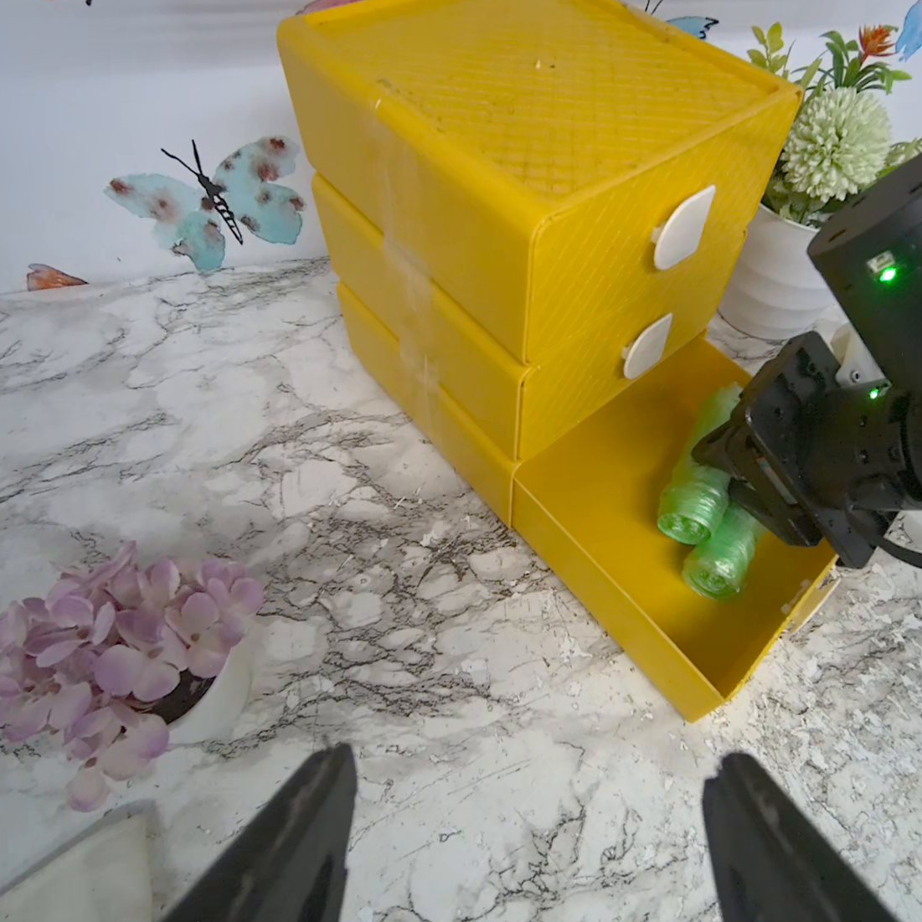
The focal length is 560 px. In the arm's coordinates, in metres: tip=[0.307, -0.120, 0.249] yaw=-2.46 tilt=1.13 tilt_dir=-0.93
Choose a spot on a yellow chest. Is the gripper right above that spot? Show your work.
Yellow chest: at (497, 115)
Spot straight below the gripper: (490, 871)
Error right in the image ≈ -0.011 m
Error up in the image ≈ 0.247 m
Image right, in the arm's axes = (cos(yaw), sin(yaw)) = (cos(-2.46), sin(-2.46)) = (-0.777, -0.630)
Image up, in the arm's axes = (-sin(yaw), cos(yaw)) = (0.630, -0.777)
Move = error right · image right + error up · image up = -0.011 · (-0.777, -0.630) + 0.247 · (0.630, -0.777) = (0.164, -0.185) m
Target = tip + move = (0.307, -0.120) + (0.164, -0.185) = (0.471, -0.305) m
Length of the move = √(0.164² + (-0.185)²) = 0.247 m
Lined up (within 0.02 m)? 0.247 ≥ 0.02, so no
